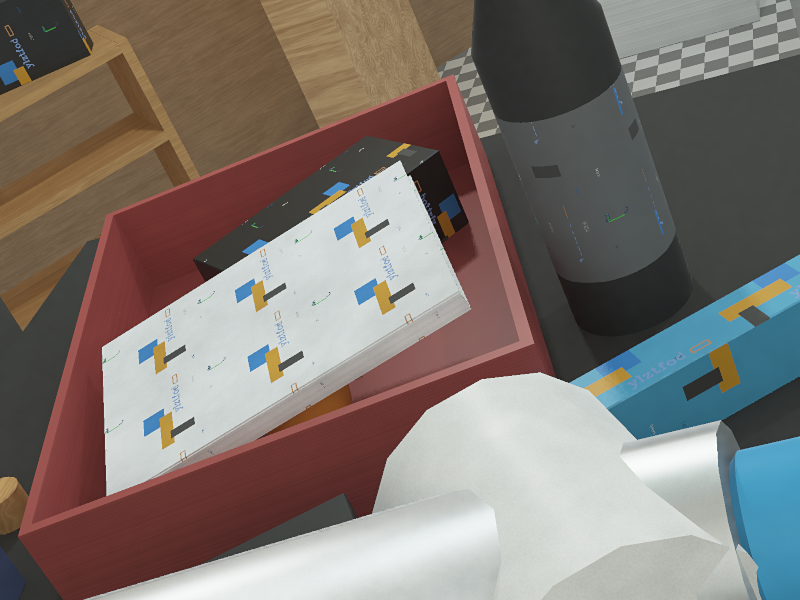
Measured from the camera, the book at <277, 331> is 793 millimetres away.
Measured from the camera, pixel <282, 264> is 844 millimetres away.
Measured from the camera, pixel <661, 461> is 455 millimetres away.
